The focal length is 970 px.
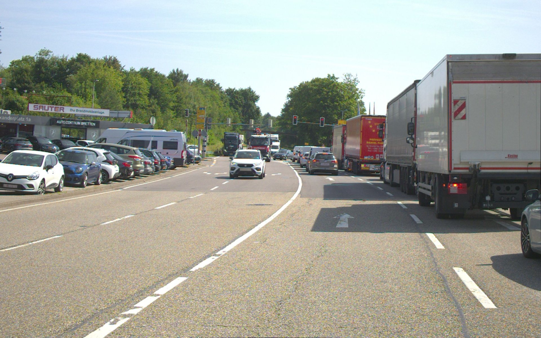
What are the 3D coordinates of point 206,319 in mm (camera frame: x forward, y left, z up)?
(8855, 571, -1406)

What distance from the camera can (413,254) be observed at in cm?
1490

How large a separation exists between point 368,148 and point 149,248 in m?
47.5

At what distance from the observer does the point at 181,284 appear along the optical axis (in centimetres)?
1130

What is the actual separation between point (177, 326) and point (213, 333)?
19.0 inches

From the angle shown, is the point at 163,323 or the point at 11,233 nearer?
the point at 163,323

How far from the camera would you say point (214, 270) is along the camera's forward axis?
12.7 m

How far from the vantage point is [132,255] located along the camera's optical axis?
14.6m

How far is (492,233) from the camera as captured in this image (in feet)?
62.6

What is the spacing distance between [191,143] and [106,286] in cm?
5705

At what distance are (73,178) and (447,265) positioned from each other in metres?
23.5

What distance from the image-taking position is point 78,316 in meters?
9.15

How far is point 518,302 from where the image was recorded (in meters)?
10.1

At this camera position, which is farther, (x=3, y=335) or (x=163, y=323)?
(x=163, y=323)

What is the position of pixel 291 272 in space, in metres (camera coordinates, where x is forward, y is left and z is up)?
(12.55, -0.29, -1.38)

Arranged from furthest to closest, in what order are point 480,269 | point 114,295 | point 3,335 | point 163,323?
point 480,269 → point 114,295 → point 163,323 → point 3,335

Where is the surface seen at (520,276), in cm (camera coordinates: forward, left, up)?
(1237, -323, -141)

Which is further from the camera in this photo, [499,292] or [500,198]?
[500,198]

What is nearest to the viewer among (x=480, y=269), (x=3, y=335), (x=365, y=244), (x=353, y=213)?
(x=3, y=335)

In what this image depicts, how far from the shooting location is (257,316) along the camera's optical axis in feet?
29.9

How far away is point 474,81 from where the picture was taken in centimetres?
2027

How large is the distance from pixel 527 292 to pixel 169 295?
4.04 m

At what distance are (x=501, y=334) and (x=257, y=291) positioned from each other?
319 centimetres
